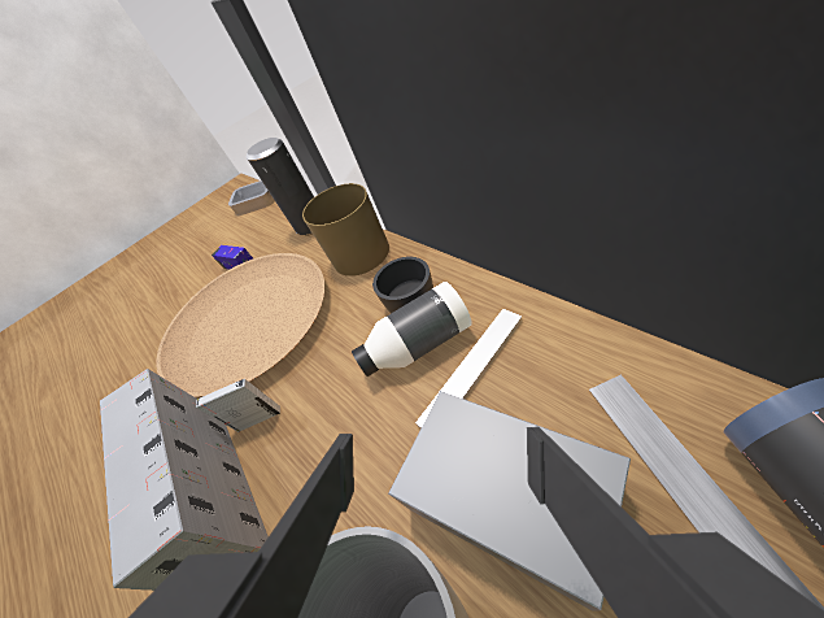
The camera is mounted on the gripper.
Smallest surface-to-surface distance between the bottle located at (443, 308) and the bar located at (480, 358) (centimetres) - 1.5 cm
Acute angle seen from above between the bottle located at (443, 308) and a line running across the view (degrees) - 27 degrees
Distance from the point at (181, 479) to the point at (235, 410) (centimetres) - 9.9 cm
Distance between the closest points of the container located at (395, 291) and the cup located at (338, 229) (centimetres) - 5.5 cm
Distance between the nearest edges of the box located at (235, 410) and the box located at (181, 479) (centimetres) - 0.8 cm
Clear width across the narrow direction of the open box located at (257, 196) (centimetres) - 5.2 cm
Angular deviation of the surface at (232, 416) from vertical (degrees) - 0 degrees
